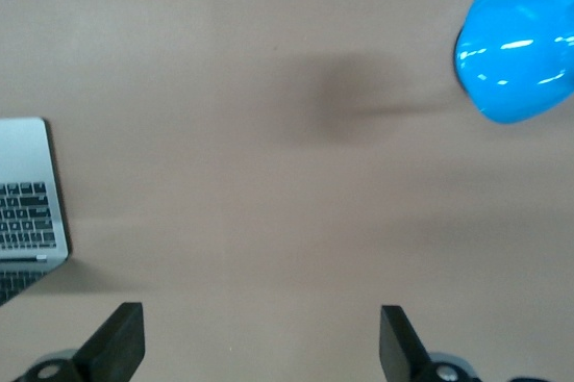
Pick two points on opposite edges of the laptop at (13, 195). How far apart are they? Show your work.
Real size ≈ 24.0 cm
Edge pixels: (13, 119), (13, 296)
Size in pixels = 296 - 119 = 177 px
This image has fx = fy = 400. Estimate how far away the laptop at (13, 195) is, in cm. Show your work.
Distance = focal length * real size / size in pixels = 400 * 24.0 / 177 = 54.2 cm
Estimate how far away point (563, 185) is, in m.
0.581
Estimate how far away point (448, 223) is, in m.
0.594
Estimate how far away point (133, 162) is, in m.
0.577
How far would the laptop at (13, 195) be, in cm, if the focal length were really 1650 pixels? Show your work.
Distance = focal length * real size / size in pixels = 1650 * 24.0 / 177 = 223.7 cm
